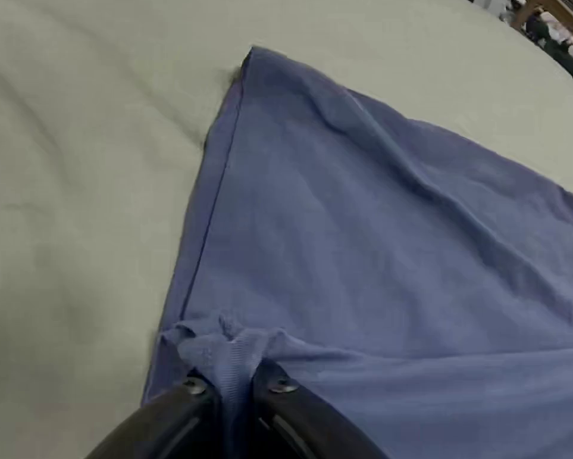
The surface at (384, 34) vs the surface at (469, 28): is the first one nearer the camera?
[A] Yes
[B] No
[A] Yes
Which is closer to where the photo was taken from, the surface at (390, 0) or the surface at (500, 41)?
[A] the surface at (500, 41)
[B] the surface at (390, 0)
[B] the surface at (390, 0)
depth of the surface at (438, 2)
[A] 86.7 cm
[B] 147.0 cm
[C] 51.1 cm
[C] 51.1 cm
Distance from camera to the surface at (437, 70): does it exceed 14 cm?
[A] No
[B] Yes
[B] Yes
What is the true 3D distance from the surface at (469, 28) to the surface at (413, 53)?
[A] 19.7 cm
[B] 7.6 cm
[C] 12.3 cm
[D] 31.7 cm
[D] 31.7 cm
